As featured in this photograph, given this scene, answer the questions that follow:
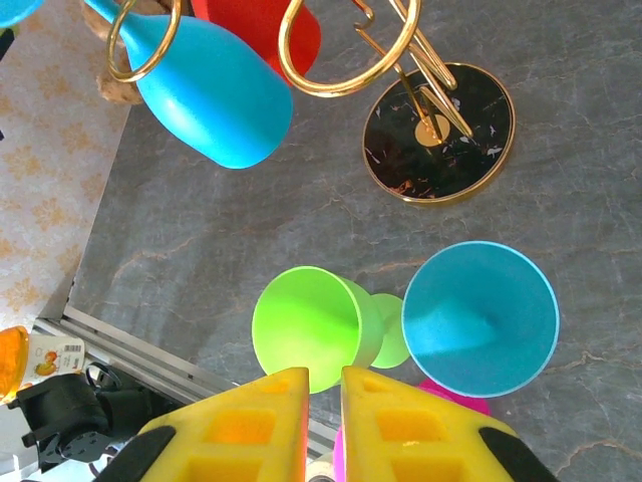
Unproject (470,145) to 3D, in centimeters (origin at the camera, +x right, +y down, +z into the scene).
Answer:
(14.3, -9.1, 38.4)

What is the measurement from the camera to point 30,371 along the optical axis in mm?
527

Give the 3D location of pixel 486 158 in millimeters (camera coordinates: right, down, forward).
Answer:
(155, -76, 375)

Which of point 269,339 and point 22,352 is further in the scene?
point 22,352

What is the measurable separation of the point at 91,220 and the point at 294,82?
2.459 feet

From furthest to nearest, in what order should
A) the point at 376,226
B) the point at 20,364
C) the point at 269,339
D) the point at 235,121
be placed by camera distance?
the point at 20,364, the point at 376,226, the point at 269,339, the point at 235,121

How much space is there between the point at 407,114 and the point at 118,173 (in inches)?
19.86

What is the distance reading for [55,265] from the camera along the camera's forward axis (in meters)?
0.698

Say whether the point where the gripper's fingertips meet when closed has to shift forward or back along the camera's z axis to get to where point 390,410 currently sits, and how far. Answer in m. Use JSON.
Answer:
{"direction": "back", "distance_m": 0.023}

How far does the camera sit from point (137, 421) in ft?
1.577

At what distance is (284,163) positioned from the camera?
50.8 cm

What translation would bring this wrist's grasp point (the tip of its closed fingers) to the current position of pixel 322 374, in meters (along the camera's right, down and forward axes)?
(-0.002, 0.065, 0.194)

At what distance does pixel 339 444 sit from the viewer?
0.766 feet

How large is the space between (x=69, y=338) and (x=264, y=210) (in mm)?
371

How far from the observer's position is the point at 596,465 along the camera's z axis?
30.7cm

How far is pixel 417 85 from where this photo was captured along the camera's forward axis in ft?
1.391

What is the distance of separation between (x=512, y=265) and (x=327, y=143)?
0.306m

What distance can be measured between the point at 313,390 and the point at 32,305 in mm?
660

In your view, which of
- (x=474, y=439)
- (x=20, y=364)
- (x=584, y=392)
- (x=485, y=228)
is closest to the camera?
(x=474, y=439)

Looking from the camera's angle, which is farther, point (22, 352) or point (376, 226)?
point (22, 352)

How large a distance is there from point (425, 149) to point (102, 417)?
448 mm

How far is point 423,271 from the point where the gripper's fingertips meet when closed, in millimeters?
156

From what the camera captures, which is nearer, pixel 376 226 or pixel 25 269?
pixel 376 226

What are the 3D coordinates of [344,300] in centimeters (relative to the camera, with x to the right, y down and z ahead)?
(1.6, 5.1, 31.9)

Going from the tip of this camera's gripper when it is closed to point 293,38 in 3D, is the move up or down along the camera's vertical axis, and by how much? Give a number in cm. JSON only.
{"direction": "up", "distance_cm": 19.4}

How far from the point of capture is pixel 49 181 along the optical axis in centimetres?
66.8

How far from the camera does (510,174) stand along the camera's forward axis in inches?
15.01
